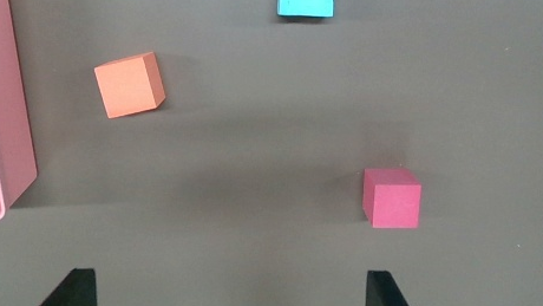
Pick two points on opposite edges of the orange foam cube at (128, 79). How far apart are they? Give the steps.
Actual span ≈ 6.4 cm
Edges: (123, 58), (137, 111)
Span in pixels = √((137 − 123)² + (111 − 58)²) = 55 px
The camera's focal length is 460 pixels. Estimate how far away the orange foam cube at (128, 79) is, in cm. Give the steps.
Distance from the camera = focal length × actual span / span in pixels = 460 × 6.4 / 55 = 53.5 cm
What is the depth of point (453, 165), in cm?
62.6
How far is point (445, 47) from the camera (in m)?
0.590
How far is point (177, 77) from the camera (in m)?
0.595
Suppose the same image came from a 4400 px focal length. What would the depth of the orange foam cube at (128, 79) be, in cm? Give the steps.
Distance from the camera = focal length × actual span / span in pixels = 4400 × 6.4 / 55 = 512.0 cm
